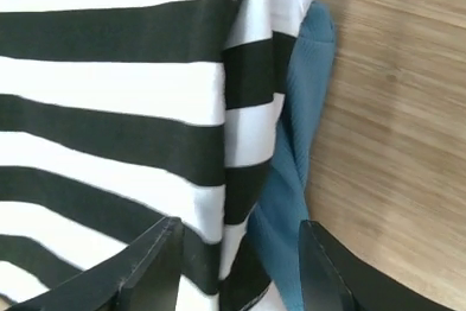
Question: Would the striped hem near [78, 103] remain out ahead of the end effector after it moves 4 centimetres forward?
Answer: yep

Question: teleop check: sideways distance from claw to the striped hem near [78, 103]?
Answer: Roughly 3 inches left.

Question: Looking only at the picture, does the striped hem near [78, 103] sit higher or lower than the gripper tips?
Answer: The striped hem near [78, 103] is higher in the picture.

